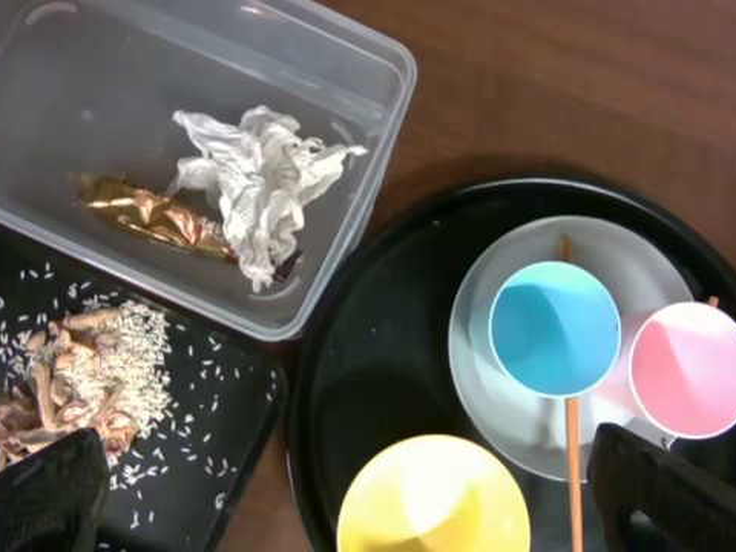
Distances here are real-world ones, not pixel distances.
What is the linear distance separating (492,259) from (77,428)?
31.3 centimetres

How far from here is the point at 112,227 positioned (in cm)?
35.2

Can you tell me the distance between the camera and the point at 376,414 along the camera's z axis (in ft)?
1.18

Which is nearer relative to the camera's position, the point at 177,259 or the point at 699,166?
the point at 177,259

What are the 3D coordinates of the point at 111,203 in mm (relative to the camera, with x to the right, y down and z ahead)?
(-176, -50, 335)

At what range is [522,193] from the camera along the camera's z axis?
38.0 cm

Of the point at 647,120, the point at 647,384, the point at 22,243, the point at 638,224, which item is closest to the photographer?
the point at 647,384

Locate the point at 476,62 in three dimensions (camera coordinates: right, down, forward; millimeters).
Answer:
(87, -173, 405)

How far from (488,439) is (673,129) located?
0.29 meters

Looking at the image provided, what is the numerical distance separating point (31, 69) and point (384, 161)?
29.6cm

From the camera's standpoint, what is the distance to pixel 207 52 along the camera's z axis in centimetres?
37.8

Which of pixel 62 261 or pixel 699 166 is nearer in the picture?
pixel 62 261

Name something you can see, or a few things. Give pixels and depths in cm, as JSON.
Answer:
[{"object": "chopsticks", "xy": [572, 445], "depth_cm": 34.9}, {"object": "bowl", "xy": [430, 499], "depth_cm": 34.9}]

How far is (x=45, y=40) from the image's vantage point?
37.3 cm

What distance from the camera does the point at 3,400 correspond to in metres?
0.32

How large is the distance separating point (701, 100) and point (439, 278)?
270mm

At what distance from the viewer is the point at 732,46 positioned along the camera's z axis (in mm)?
425

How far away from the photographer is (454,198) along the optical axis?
1.210 ft
